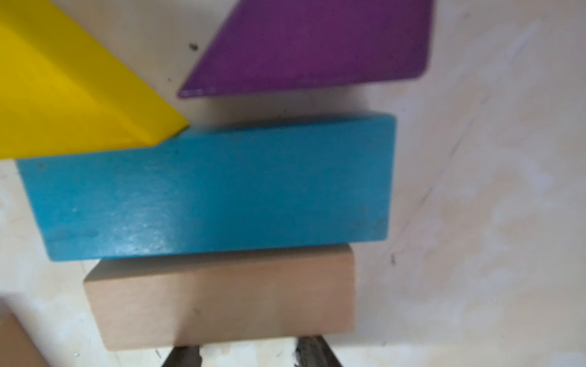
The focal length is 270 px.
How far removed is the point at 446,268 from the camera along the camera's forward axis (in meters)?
0.096

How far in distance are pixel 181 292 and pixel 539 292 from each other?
117mm

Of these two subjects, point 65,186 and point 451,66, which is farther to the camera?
point 451,66

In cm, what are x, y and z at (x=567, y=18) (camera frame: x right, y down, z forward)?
(6.7, -3.8, 7.9)

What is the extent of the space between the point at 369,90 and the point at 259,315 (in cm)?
6.7

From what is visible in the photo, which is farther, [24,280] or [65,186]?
[24,280]

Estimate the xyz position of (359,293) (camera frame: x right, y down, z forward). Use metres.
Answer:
(0.022, 0.035, 0.096)

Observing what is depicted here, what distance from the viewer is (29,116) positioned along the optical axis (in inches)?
1.66

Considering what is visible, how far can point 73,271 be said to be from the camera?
8.0cm

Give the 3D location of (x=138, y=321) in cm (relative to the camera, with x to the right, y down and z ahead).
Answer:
(-4.7, 3.9, 7.3)

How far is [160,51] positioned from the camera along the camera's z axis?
0.067 meters

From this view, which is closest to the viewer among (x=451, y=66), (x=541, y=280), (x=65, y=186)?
(x=65, y=186)

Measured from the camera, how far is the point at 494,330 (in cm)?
10.6

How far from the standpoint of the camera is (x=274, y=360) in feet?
0.327

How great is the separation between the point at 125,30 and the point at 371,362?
12.9 cm

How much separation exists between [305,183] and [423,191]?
4.2 centimetres

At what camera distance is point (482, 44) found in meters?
0.078

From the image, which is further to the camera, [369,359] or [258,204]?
[369,359]

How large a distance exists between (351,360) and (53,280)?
0.111m

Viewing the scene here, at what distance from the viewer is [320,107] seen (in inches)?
3.02

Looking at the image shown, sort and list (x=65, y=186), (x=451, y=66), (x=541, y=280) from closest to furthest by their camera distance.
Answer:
(x=65, y=186)
(x=451, y=66)
(x=541, y=280)

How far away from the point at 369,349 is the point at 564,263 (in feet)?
0.219

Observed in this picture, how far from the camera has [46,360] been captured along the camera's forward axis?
89mm
